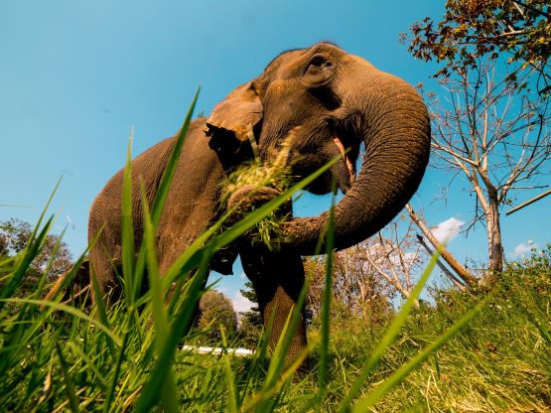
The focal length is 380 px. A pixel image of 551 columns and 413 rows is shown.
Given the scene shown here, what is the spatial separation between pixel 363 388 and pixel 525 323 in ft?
3.63

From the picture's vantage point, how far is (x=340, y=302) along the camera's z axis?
4728 mm

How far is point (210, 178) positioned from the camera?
392 centimetres

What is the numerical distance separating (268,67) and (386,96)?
1961mm

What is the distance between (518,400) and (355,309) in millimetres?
4001

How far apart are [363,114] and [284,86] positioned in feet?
3.63

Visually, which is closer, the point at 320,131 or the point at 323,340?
the point at 323,340

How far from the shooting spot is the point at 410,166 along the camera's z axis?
2.81m

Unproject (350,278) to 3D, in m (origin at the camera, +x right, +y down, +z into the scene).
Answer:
(4.34, 4.12, 21.90)

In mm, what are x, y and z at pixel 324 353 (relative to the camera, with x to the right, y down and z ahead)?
(50, 152, 393)

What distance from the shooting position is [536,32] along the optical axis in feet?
21.5

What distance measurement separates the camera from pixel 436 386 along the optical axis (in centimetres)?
180

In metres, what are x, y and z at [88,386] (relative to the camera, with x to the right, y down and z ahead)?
(-0.47, 0.45, 0.97)

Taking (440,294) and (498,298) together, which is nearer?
(498,298)

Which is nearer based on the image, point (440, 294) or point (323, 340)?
point (323, 340)

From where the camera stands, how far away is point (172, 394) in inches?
13.5

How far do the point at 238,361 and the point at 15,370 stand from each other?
215cm

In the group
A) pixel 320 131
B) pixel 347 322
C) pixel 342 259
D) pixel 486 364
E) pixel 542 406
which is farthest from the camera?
pixel 342 259

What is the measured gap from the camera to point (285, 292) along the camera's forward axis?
14.0 feet

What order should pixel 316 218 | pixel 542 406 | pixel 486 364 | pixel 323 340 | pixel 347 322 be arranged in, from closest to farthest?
pixel 323 340, pixel 542 406, pixel 486 364, pixel 316 218, pixel 347 322

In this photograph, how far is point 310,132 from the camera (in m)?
3.76

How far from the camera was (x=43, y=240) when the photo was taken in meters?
0.86

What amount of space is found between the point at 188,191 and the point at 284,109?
1.30 meters
